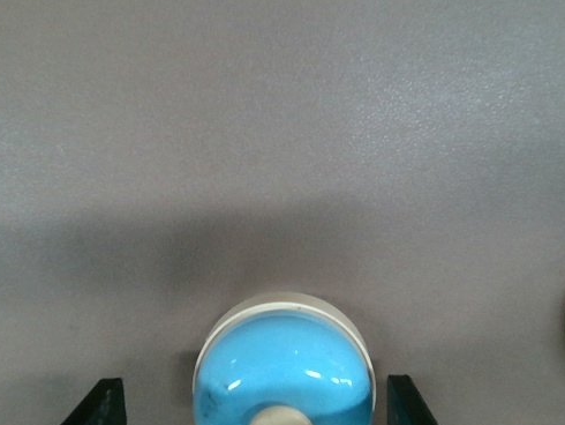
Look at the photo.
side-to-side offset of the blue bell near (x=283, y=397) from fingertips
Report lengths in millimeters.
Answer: right 10
